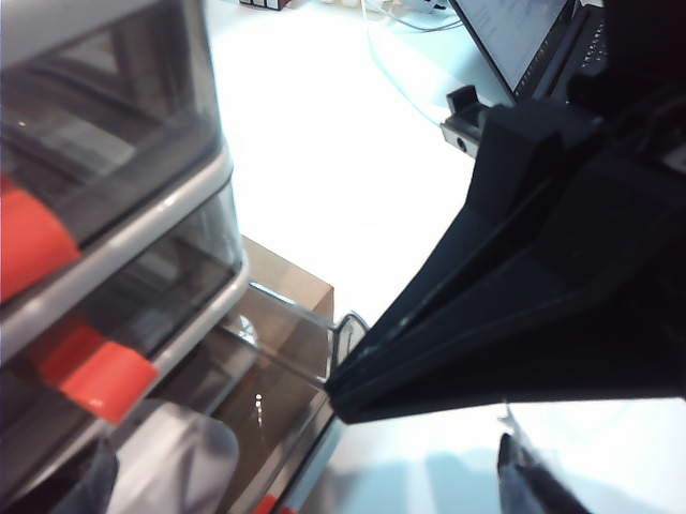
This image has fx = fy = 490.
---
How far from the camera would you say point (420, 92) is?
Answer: Looks like 52.1 centimetres.
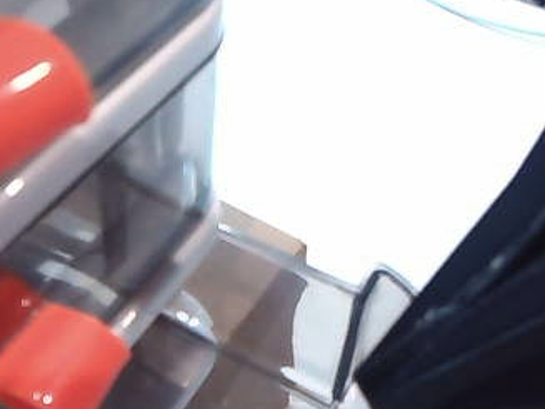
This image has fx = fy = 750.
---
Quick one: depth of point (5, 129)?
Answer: It's roughly 7.1 centimetres from the lens.
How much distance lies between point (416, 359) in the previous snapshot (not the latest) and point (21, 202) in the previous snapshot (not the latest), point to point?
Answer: Somewhere around 8.0 centimetres.
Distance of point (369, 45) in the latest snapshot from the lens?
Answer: Estimated at 45.2 centimetres.
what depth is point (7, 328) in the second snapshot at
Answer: I'd estimate 10.5 centimetres.
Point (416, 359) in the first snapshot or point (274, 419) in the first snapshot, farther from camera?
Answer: I think point (274, 419) in the first snapshot.
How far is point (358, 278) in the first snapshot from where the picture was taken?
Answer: Roughly 35.3 centimetres from the viewpoint.
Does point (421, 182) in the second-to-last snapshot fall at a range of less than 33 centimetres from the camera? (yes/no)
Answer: no
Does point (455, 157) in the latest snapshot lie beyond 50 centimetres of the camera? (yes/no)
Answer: no
